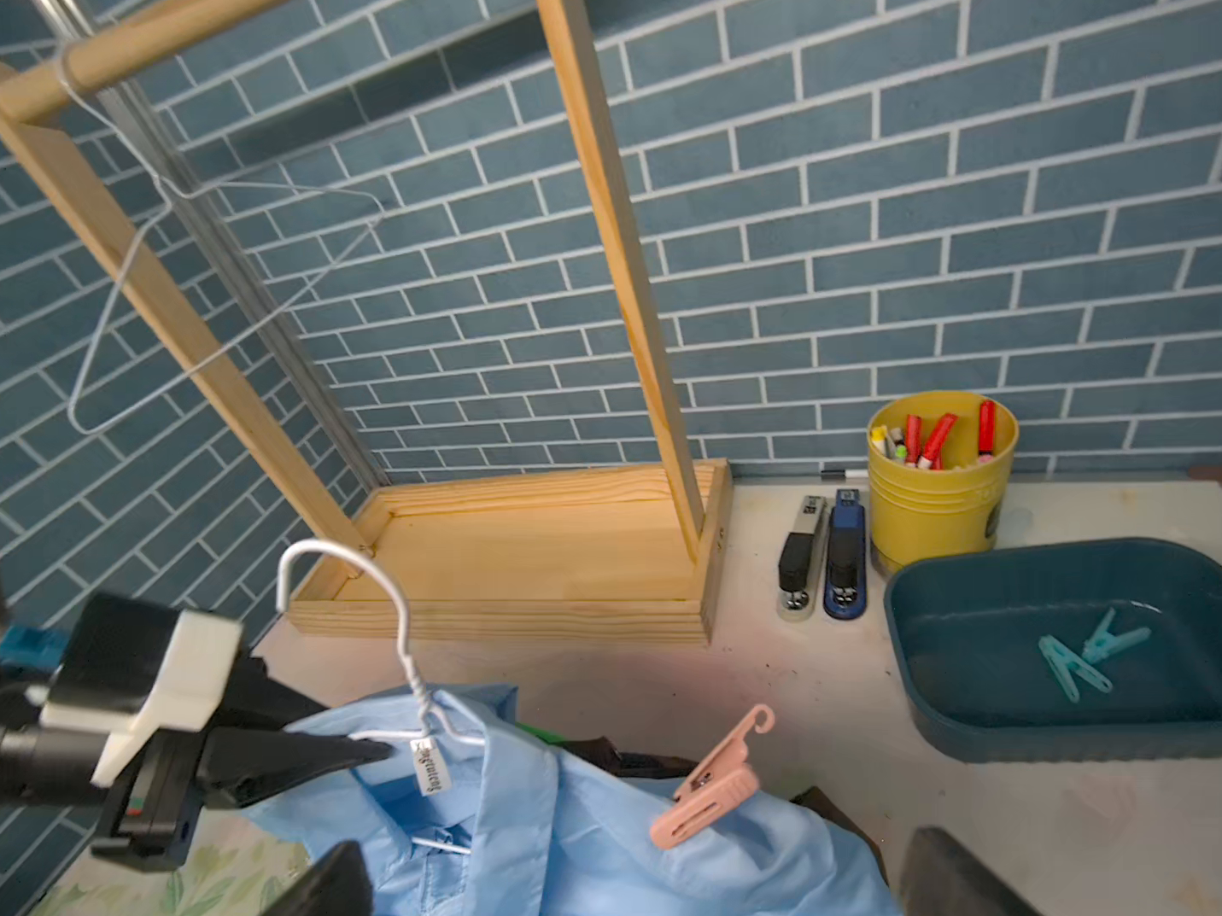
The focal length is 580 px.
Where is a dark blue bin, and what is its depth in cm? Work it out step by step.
Pixel: (1212, 682)
Edges: (1095, 541), (1100, 758)
Span in the image = sqrt((1100 - 1095)^2 + (758 - 541)^2) = 217 px
Actual span ≈ 17.2 cm
Depth = focal length * actual span / span in the image = 580 * 17.2 / 217 = 46.0 cm
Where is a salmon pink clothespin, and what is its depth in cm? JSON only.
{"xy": [722, 781], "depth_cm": 25.9}
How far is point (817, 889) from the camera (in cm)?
28.7
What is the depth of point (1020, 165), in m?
0.493
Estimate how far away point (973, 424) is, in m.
0.531
